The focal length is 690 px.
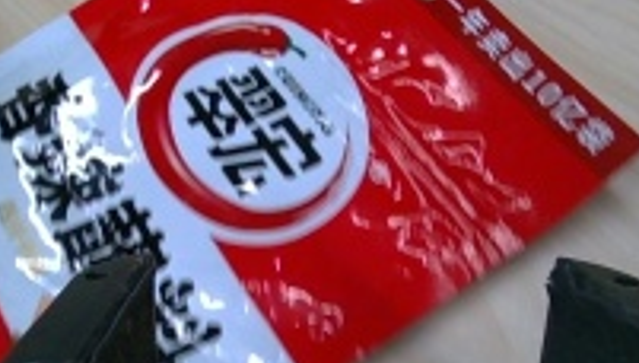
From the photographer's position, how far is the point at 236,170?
0.650ft

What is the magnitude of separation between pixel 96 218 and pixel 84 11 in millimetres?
83

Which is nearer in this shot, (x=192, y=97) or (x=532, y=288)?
(x=532, y=288)

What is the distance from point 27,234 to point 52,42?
0.246 ft

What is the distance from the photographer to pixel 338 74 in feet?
0.680

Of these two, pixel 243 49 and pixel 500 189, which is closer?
pixel 500 189

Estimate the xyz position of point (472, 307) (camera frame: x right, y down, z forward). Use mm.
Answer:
(39, 32, 177)

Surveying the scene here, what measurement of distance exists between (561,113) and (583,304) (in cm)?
11.4

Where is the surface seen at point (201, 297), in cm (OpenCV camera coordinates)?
(-3.1, 3.1, 18.1)

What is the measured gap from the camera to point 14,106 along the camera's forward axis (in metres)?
0.213

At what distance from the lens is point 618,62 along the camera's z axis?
0.669 feet

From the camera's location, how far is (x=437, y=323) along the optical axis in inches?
6.95

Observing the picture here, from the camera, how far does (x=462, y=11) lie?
211 millimetres

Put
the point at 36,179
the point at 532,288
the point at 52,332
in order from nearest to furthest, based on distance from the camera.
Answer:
the point at 52,332, the point at 532,288, the point at 36,179

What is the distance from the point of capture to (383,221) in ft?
0.611

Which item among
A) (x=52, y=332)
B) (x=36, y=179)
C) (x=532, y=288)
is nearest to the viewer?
(x=52, y=332)

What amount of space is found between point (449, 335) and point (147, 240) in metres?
0.085

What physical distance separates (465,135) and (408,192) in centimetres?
2.3

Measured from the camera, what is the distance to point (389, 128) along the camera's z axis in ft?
0.648

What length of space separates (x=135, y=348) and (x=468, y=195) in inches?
4.73

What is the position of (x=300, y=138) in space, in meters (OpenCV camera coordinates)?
(-0.006, -0.012, 0.200)

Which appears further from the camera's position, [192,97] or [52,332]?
[192,97]

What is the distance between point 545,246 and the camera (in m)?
0.182
